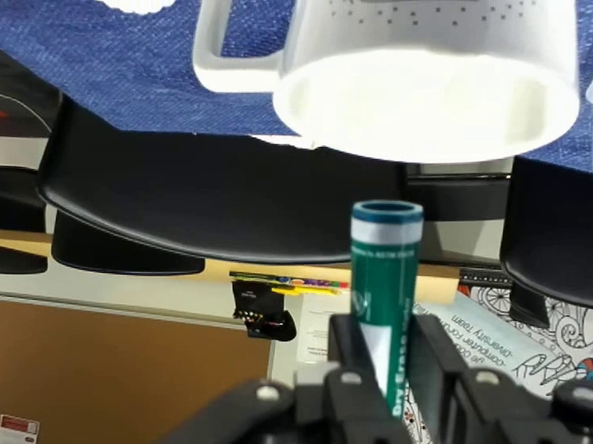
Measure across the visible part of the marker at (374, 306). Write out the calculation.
True size ≈ 1.6 cm
Endpoints: (351, 304), (412, 310)
Size in the image = sqrt((412 - 351)^2 + (310 - 304)^2) = 61 px
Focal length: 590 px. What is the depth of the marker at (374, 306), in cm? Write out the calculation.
Distance = focal length * true size / size in the image = 590 * 1.6 / 61 = 15.5 cm
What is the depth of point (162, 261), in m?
1.488
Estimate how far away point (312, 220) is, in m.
0.810
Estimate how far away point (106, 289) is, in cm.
269.3
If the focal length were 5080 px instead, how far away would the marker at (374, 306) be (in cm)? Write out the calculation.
Distance = focal length * true size / size in the image = 5080 * 1.6 / 61 = 133.2 cm
